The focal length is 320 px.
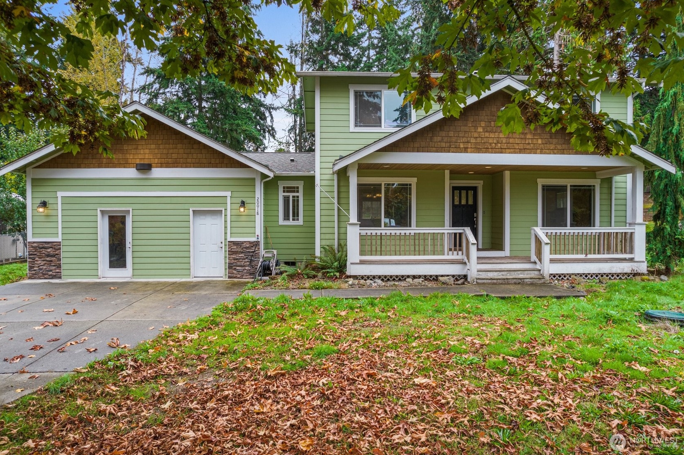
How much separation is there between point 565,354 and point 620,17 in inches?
138

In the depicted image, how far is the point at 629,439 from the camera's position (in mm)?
2440

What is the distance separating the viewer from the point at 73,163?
9221 mm

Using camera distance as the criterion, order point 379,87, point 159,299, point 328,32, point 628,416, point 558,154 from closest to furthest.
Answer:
point 628,416
point 159,299
point 558,154
point 379,87
point 328,32

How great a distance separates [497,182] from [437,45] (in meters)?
8.76

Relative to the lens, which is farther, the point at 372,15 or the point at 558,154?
the point at 558,154

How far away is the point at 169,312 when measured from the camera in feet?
19.5

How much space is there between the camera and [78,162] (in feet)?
30.3

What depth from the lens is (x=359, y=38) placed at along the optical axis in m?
21.2

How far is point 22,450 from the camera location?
2.35 meters

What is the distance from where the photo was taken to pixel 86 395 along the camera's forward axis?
3.09 meters

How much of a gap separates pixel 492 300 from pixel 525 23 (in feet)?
16.9

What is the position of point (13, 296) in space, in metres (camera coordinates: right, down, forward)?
(-7.50, 1.58, 7.24)

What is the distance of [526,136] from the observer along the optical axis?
826cm

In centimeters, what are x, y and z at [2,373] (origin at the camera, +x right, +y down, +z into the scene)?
(-384, 165, 357)

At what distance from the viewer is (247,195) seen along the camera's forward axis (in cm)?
958

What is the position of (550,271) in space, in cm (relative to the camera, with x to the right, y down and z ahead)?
(553, 116, 844)

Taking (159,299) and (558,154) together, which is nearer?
(159,299)

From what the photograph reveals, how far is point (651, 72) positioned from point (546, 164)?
22.1 feet

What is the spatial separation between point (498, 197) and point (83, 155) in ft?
41.4

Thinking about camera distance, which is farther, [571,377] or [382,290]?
[382,290]

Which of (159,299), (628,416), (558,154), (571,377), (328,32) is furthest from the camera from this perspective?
(328,32)

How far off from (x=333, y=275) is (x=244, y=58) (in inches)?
243
